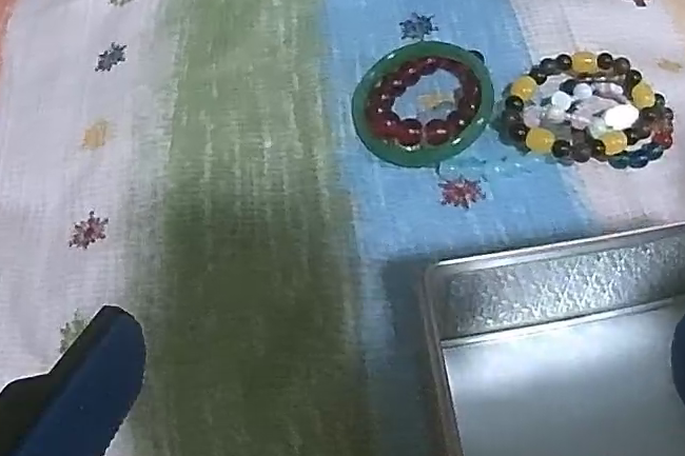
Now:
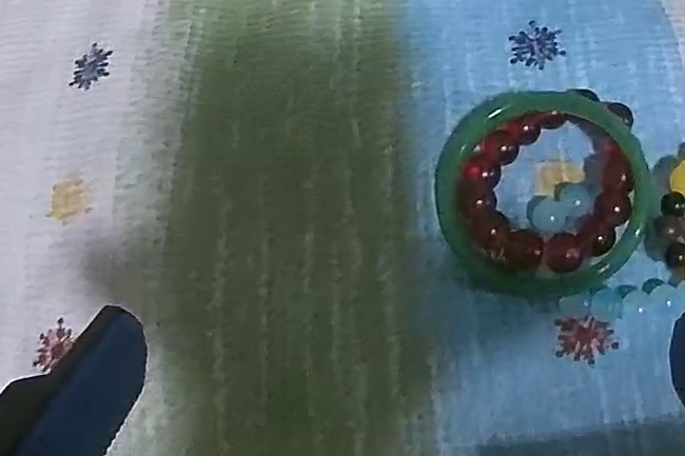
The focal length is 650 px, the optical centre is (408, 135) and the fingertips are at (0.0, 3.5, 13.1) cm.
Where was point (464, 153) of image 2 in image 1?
[368, 88]
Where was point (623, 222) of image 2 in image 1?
[477, 114]
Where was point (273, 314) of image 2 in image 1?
[244, 184]
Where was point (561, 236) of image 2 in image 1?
[435, 124]
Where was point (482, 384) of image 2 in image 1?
[388, 222]
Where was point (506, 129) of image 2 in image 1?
[397, 72]
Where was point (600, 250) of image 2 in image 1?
[461, 129]
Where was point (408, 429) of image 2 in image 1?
[338, 248]
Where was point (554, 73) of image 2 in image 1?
[430, 40]
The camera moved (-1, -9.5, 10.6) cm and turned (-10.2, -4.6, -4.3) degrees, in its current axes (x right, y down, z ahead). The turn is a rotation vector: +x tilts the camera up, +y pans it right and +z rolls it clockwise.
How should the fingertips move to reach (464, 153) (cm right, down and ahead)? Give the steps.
Same point in image 1: (368, 88)
Lens distortion: small
Corrected for the turn = (368, 88) rotated by (10.2, 4.6, 4.3) degrees = (428, -32)
Shift in y = -32 - 153 = -185 px
Pixels from centre = -32 - 135 = -167 px
Depth = (focal length × move down - pixels from centre × move ahead) / shift = (650 × (-9.5) - (-167) × 10.6) / (-185) = (-6175 - (-1770.2)) / (-185) = -4404.8 / (-185) = 23.8 cm
Right of the camera = (x - centre x) × depth / focal length = (464 - 408) × 23.8 / 650 = 2.1 cm
Down from the camera = (y - centre y) × depth / focal length = (153 - 135) × 23.8 / 650 = 0.7 cm
From the fingertips = (right, down, depth) - fingertips = (2.1, 0.7, 23.8) - (0.0, 3.5, 13.1) = (2.1, -2.8, 10.7) cm
Would closing now pinch that exact spot? no
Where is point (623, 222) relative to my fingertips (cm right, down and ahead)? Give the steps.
Same point in image 1: (477, 114)
Lens distortion: small
Corrected for the turn = (477, 114) rotated by (10.2, 4.6, 4.3) degrees = (538, 3)
Shift in y = 3 - 222 = -219 px
Pixels from centre = 3 - 135 = -132 px
Depth = (focal length × move down - pixels from centre × move ahead) / shift = (650 × (-9.5) - (-132) × 10.6) / (-219) = (-6175 - (-1399.2)) / (-219) = -4775.8 / (-219) = 21.8 cm
Right of the camera ≈ 7.5 cm
Down from the camera ≈ 3.1 cm
From the fingertips = (right, down, depth) - fingertips = (7.5, 3.1, 21.8) - (0.0, 3.5, 13.1) = (7.5, -0.4, 8.7) cm
Would closing now pinch that exact spot? no
